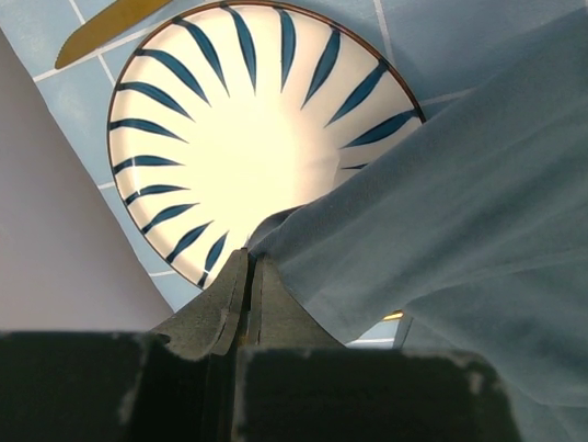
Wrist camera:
Distance of point column 449, row 145 from the lens in centimetres?
Answer: From the viewpoint of this photo, point column 449, row 145 is 19.0 centimeters away.
Please tell me the depth of point column 243, row 9 as seen from the camera. Measure in centimetres.
Answer: Point column 243, row 9 has a depth from the camera of 20.7 centimeters.
Between point column 100, row 315 and point column 512, row 76, which is nearer the lens?
Answer: In the comparison between point column 512, row 76 and point column 100, row 315, the closer to the camera is point column 512, row 76.
Say whether point column 212, row 54 sits closer to the lens than point column 399, row 154 does.
Answer: No.
